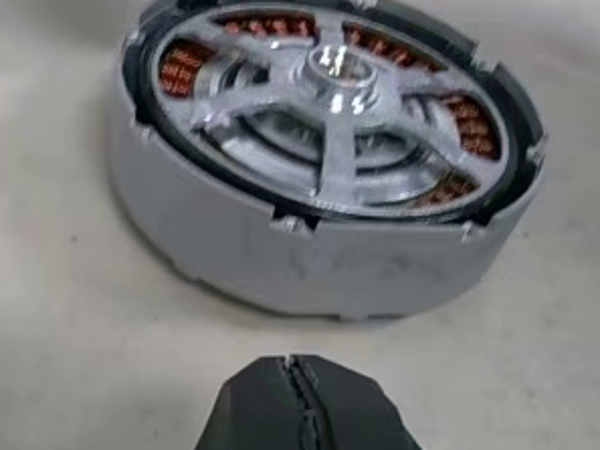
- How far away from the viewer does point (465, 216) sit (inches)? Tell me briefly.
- The camera sees point (465, 216) at a depth of 6.3 in.
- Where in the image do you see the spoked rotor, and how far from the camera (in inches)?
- (324, 101), 6.9 in
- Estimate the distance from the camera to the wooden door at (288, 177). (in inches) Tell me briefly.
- There isn't a wooden door in this view.
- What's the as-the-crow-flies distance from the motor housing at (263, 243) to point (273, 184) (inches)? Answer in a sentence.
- As the crow flies, the motor housing at (263, 243) to point (273, 184) is 0.6 in.
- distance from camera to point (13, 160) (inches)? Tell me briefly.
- In camera coordinates, point (13, 160) has a depth of 7.1 in.
